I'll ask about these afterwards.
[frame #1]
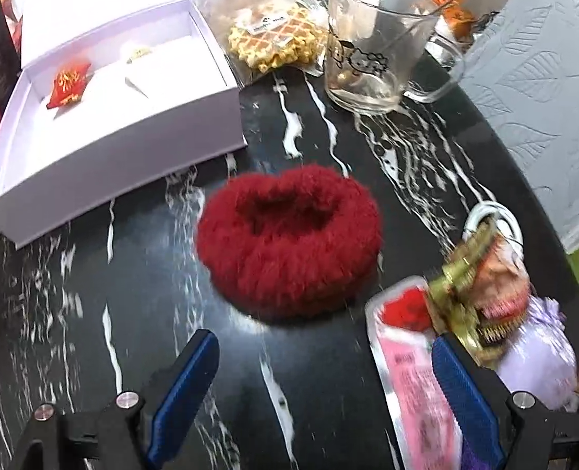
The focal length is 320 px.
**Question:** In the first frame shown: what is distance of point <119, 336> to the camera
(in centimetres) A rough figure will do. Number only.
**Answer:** 18

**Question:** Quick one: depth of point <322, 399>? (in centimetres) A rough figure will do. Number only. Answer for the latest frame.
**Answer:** 16

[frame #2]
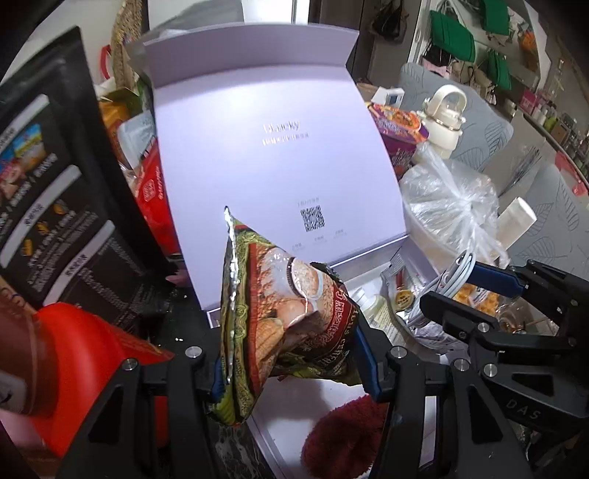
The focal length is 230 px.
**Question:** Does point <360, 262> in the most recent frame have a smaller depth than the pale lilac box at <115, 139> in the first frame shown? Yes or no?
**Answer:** no

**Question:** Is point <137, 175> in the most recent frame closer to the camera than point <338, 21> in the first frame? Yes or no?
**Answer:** no

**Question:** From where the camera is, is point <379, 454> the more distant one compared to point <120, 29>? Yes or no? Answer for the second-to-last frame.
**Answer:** no

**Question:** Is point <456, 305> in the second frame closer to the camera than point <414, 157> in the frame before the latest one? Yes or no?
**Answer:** yes

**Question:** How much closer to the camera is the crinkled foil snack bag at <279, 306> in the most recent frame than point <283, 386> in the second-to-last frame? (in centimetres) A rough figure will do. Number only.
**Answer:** 9

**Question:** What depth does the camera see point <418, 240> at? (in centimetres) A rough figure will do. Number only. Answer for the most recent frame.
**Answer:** 22

